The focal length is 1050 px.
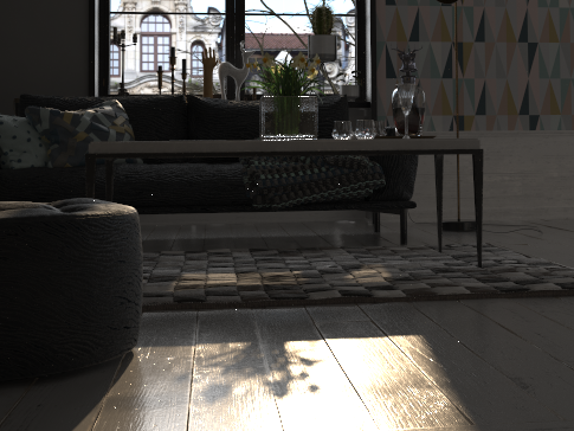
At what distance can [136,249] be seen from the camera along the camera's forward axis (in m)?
2.44

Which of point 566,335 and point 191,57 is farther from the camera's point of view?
point 191,57

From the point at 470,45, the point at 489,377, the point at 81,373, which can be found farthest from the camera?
the point at 470,45

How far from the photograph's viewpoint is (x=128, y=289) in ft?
7.83

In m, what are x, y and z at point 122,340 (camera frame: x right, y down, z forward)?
(-0.35, 0.27, 2.38)

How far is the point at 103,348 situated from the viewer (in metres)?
2.32

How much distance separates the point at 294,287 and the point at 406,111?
1.06 metres

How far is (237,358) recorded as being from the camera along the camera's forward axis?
7.94 ft

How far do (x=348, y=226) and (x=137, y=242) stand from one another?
4182 millimetres

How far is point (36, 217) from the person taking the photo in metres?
2.19

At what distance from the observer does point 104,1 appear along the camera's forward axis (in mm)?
6877

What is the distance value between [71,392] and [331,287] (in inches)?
56.1

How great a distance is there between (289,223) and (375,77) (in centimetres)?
112

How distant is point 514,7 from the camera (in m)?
6.87

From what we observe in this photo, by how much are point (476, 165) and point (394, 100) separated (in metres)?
0.65

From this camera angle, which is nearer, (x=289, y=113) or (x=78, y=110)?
(x=289, y=113)

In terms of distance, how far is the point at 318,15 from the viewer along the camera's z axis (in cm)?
676

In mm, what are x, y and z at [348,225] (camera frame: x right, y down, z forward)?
(392, 62, 6691)

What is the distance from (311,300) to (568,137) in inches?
166

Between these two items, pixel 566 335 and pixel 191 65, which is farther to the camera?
pixel 191 65

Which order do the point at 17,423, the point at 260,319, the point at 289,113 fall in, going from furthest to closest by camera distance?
the point at 289,113, the point at 260,319, the point at 17,423

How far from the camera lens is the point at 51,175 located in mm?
5089

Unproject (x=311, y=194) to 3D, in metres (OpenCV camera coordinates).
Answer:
(0.12, -0.10, 5.06)
